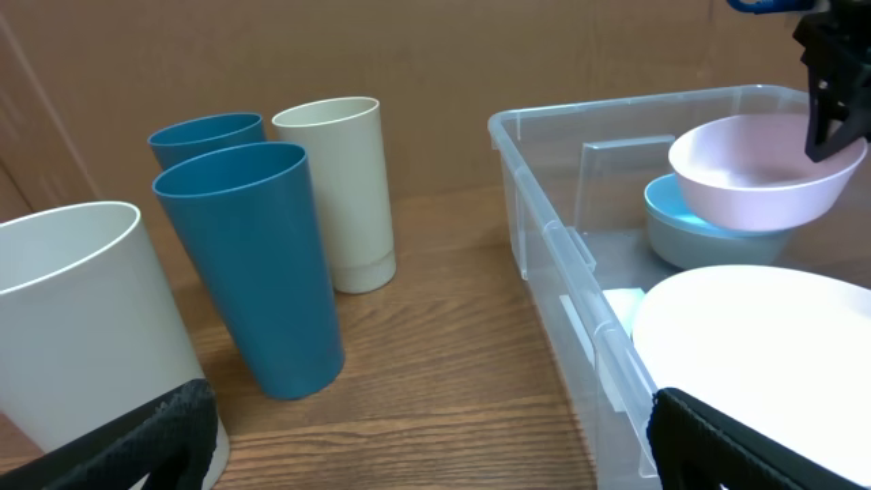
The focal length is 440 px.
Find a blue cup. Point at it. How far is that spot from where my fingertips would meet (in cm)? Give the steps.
Where the fingertips would meet: at (432, 403), depth ~ 9.5 cm
Blue cup: at (234, 195), depth ~ 23.0 cm
Forward = object depth - fingertip depth = 23.0 - 9.5 = 13.5 cm
Right of the fingertips ~ -10.5 cm
Down from the fingertips ~ -6.1 cm
Total distance = sqrt(forward**2 + right**2 + down**2) = sqrt(13.5**2 + (-10.5)**2 + (-6.1)**2) = 18.2 cm
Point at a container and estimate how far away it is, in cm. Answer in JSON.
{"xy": [581, 150], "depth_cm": 43.6}
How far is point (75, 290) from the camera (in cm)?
17.6
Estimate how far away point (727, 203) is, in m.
0.328
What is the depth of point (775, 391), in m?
0.263
